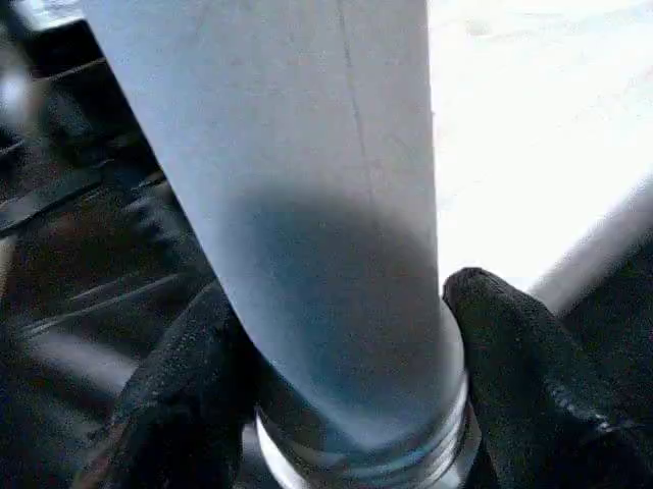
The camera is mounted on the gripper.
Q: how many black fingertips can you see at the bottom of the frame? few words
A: Two black fingertips
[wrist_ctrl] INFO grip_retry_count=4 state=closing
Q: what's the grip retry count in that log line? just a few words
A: 4 retries
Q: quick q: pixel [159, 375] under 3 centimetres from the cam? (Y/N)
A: N
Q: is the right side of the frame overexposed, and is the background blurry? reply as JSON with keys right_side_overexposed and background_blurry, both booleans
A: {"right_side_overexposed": true, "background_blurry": true}
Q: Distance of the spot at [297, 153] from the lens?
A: 5.2 centimetres
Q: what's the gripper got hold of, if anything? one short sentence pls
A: It has a smooth grey tube-like object between its fingers.
